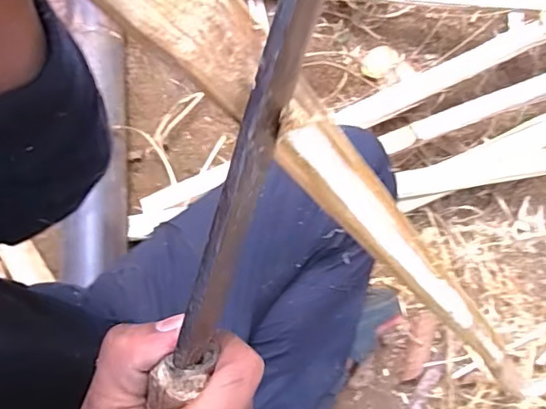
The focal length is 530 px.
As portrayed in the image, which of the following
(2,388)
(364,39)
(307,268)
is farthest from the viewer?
(364,39)

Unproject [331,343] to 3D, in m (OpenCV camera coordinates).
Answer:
(0.064, 0.152, 0.556)

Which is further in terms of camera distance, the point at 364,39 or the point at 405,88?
the point at 364,39

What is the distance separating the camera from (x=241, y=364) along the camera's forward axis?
210 millimetres

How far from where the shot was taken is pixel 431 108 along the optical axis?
2.768 feet

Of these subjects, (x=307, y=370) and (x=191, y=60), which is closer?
(x=191, y=60)

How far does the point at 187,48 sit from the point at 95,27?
771 millimetres

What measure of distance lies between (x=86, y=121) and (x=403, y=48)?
2.661ft

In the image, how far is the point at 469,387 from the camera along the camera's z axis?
2.242ft

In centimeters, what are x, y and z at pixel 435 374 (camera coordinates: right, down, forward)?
(22.6, 23.8, 69.7)

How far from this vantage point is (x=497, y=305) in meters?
0.729

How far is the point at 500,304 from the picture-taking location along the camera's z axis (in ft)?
2.391

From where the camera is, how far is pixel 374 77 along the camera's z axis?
35.12 inches

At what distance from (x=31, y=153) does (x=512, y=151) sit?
2.315ft

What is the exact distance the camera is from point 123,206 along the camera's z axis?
2.632 ft

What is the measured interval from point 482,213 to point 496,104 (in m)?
0.163

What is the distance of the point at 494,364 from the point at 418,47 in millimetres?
588

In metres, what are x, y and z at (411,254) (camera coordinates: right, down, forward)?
(0.082, 0.030, 0.305)

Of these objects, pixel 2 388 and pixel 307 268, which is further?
pixel 307 268

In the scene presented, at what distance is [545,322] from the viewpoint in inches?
28.13

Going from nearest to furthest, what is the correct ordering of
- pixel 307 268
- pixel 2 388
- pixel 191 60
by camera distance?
pixel 191 60 → pixel 2 388 → pixel 307 268

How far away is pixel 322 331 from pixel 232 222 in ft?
1.263

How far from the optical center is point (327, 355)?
0.558 metres
